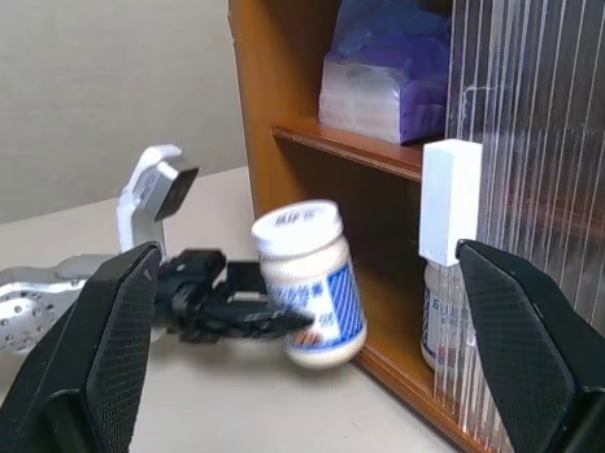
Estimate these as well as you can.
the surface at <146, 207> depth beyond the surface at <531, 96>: 11 centimetres
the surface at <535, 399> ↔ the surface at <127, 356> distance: 6 centimetres
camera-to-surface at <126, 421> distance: 8 centimetres
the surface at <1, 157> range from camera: 89 centimetres
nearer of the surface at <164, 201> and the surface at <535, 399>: the surface at <535, 399>
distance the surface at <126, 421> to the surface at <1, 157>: 97 centimetres
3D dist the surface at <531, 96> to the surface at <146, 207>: 22 centimetres
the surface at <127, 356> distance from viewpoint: 8 centimetres
